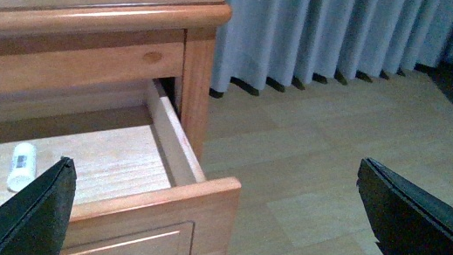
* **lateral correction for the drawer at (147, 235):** left
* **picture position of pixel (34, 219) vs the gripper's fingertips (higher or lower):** lower
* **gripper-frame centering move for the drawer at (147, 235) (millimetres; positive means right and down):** -39, 168
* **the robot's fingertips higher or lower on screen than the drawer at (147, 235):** higher
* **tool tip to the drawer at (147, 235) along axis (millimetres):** 108
